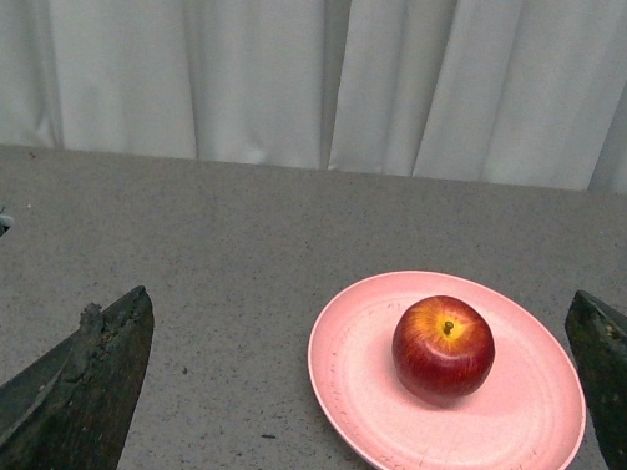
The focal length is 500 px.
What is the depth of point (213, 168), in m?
0.73
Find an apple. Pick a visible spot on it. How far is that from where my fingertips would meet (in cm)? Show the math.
Where the fingertips would meet: pixel (360, 304), depth ≈ 10.2 cm
Apple: pixel (441, 347), depth ≈ 37.6 cm
Forward = object depth - fingertip depth = 37.6 - 10.2 = 27.4 cm
Right of the fingertips ≈ 9.0 cm
Down from the fingertips ≈ 8.2 cm
Distance = √(forward² + right² + down²) = √(27.4² + 9.0² + 8.2²) = 30.0 cm
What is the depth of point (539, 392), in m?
0.42
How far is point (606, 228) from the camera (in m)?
0.66
